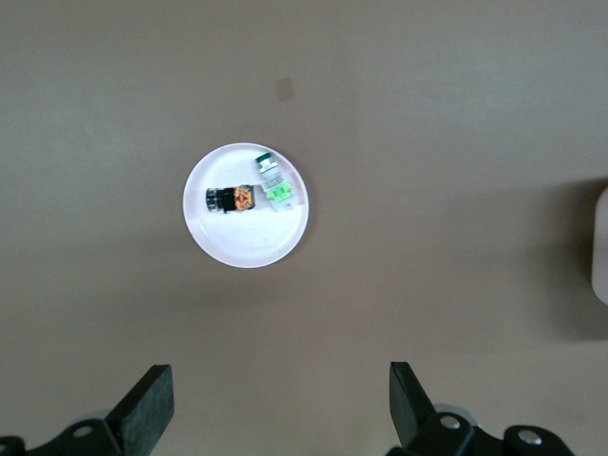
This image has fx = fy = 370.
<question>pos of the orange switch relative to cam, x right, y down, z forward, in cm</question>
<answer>(-10.5, -4.7, 52.7)</answer>
